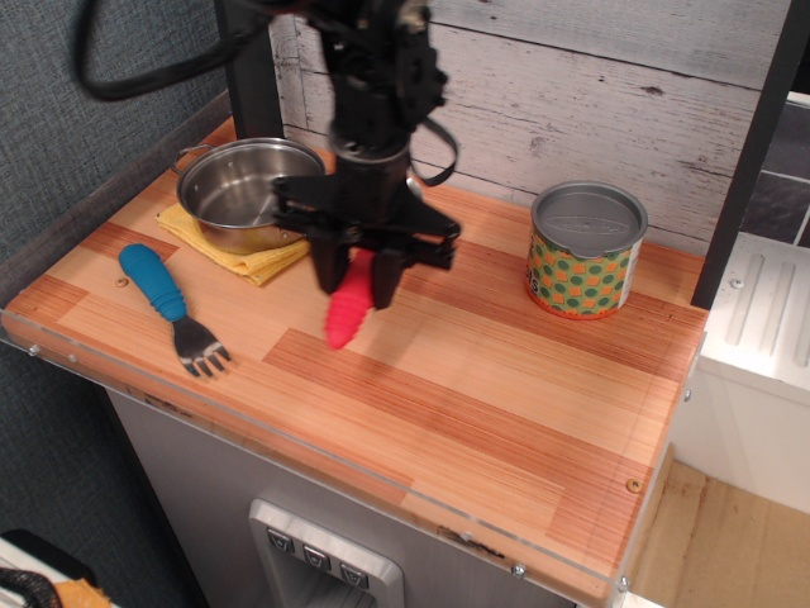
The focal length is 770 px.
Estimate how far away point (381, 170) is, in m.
0.367
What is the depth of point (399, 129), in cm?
35.6
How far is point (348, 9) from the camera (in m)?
0.276
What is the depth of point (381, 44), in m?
0.296
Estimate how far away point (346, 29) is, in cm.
27.6
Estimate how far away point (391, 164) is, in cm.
36.0
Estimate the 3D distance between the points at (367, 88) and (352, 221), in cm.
7.9
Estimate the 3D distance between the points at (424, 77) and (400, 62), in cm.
2.6
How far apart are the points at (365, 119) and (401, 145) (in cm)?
2.6
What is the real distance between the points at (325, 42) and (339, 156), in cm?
5.1
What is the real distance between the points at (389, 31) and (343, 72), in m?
0.051
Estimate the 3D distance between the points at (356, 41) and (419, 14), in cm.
4.0
